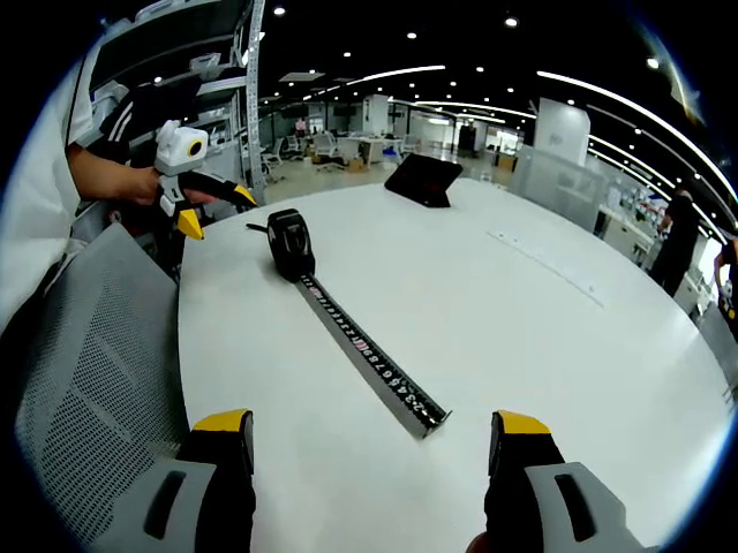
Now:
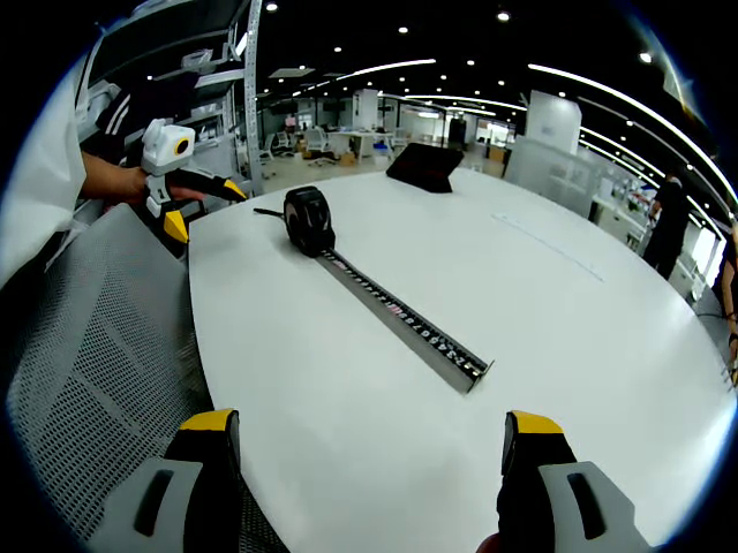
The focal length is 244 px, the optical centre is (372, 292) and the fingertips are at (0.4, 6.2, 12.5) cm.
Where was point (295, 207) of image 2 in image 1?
[275, 232]
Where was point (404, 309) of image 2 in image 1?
[370, 345]
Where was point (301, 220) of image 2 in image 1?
[280, 245]
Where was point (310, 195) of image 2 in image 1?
[289, 219]
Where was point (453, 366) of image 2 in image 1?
[410, 412]
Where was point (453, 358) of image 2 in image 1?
[412, 403]
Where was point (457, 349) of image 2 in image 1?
[417, 393]
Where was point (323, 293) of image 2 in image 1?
[297, 320]
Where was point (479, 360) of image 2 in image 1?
[438, 407]
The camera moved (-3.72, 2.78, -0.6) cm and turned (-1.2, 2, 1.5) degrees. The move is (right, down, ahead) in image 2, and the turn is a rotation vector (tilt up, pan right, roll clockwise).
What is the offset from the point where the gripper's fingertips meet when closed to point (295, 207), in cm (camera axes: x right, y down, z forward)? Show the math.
Same point in image 1: (275, 232)
Lens distortion: small
Without the rotation = (275, 232) rotated by (1.2, -2, -1.5) degrees = (263, 228)
Parallax in x = 263 − 295 = -32 px
Pixels from centre = 263 − 372 = -109 px
Depth = (focal length × move right − pixels from centre × move ahead) ÷ parallax = (244 × (-3.72) − (-109) × (-0.6)) ÷ (-32) = (-907.68 − 65.4) ÷ (-32) = -973.08 ÷ (-32) = 30.4 cm
Right of the camera ≈ -10.4 cm
Down from the camera ≈ -11.4 cm
From the fingertips = (right, down, depth) − fingertips = (-10.4, -11.4, 30.4) − (0.4, 6.2, 12.5) = (-10.8, -17.6, 17.9) cm
If I closed now, would that point be between the fingertips? no
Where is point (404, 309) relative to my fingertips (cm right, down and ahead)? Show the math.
Same point in image 1: (370, 345)
Lens distortion: small
Without the rotation = (370, 345) rotated by (1.2, -2, -1.5) degrees = (363, 340)
Parallax in x = 363 − 404 = -41 px
Pixels from centre = 363 − 372 = -9 px
Depth = (focal length × move right − pixels from centre × move ahead) ÷ parallax = (244 × (-3.72) − (-9) × (-0.6)) ÷ (-41) = (-907.68 − 5.4) ÷ (-41) = -913.08 ÷ (-41) = 22.3 cm
Right of the camera = (x − centre x) × depth ÷ focal length = (404 − 372) × 22.3 ÷ 244 = 2.9 cm
Down from the camera = (y − centre y) × depth ÷ focal length = (309 − 292) × 22.3 ÷ 244 = 1.6 cm
From the fingertips = (right, down, depth) − fingertips = (2.9, 1.6, 22.3) − (0.4, 6.2, 12.5) = (2.5, -4.6, 9.8) cm
If I closed now, would that point be between the fingertips? no
